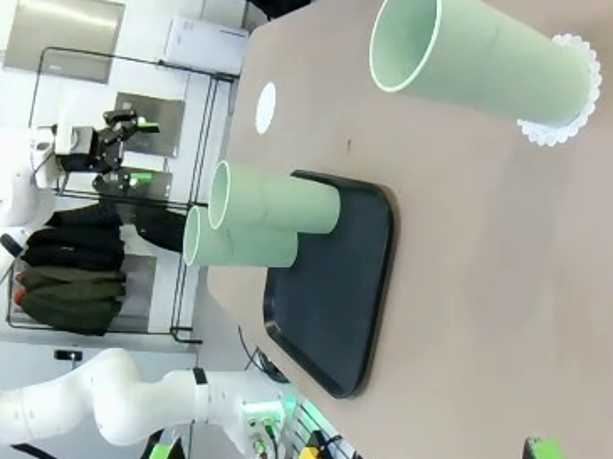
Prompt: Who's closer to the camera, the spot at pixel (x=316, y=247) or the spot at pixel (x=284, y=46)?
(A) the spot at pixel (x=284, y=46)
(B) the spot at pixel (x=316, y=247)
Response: B

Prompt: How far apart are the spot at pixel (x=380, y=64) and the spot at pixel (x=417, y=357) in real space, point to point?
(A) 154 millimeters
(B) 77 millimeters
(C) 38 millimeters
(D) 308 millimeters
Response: D

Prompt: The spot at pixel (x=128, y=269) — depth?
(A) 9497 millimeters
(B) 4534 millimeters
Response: B

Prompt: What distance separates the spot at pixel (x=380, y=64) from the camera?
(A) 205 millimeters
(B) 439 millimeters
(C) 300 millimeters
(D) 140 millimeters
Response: B

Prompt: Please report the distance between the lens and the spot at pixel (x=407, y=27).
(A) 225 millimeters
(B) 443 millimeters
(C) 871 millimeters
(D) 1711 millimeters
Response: B

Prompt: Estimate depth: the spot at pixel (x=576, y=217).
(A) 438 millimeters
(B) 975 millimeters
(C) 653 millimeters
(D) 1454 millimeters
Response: A

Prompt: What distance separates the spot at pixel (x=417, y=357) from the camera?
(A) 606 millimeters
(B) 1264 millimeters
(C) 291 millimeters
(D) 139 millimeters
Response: A

